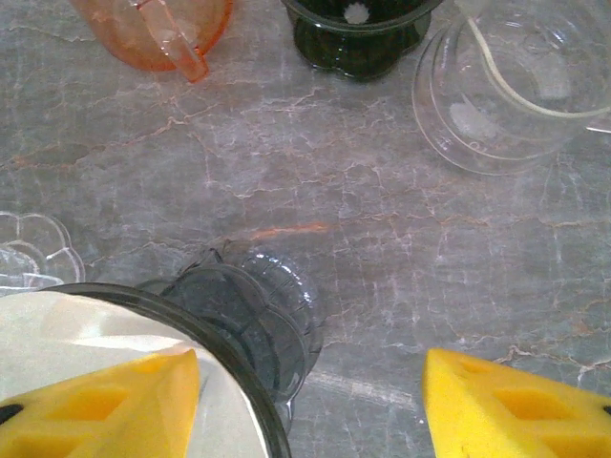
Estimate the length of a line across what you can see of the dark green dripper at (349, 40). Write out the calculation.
Real size ≈ 8.6 cm
Opposite edges: (294, 40), (421, 40)
Size in pixels = 421 - 294 = 127 px
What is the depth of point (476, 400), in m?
0.066
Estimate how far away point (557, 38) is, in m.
0.248
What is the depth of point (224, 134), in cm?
26.8
